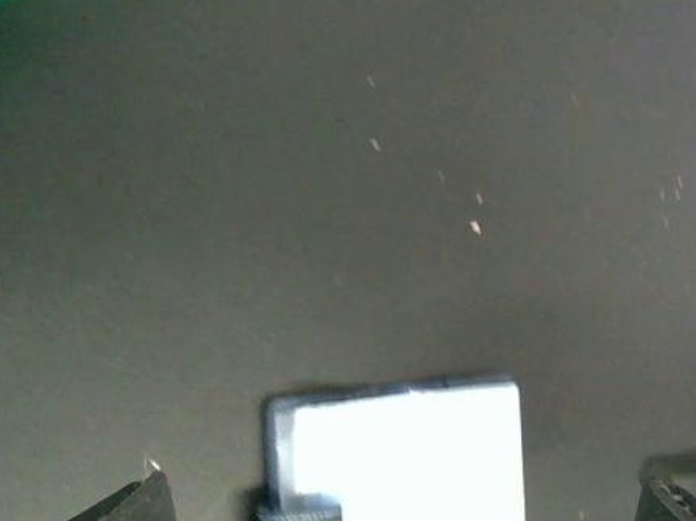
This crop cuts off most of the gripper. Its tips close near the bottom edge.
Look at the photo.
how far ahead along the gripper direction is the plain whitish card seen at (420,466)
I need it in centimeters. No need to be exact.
16 cm.
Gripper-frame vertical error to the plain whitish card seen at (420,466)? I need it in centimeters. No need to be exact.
Down: 13 cm.
